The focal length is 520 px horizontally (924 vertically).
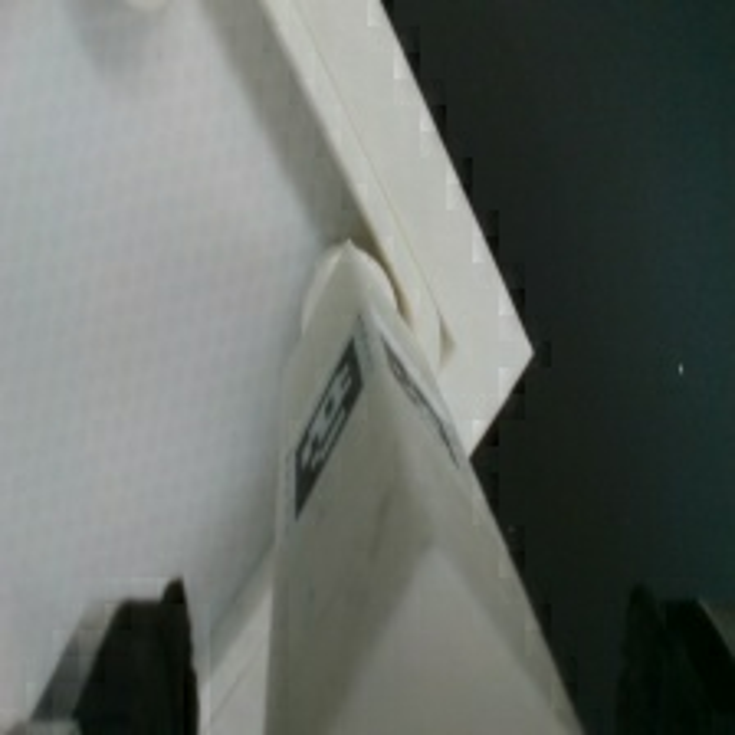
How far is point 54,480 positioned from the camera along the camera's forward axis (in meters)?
0.188

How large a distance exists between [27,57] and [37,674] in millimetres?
125

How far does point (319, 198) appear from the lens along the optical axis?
19.1 centimetres

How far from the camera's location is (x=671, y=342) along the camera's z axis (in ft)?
0.721

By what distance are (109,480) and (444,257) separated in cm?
12.9

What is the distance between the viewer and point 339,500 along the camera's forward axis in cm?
8.4

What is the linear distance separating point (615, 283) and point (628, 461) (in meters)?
0.044

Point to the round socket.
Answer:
[372, 296]

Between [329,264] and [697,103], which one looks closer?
[329,264]

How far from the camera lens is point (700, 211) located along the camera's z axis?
0.216m

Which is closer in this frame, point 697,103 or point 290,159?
point 290,159

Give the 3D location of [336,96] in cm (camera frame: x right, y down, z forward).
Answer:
(-1.2, -4.7, 16.3)

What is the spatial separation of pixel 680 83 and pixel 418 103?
118 millimetres

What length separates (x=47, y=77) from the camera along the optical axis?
17.4 cm

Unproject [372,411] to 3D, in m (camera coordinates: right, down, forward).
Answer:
(0.000, 0.005, 0.088)

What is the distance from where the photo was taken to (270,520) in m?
0.201

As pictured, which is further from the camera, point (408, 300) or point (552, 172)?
point (552, 172)

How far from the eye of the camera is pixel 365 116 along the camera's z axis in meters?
0.165
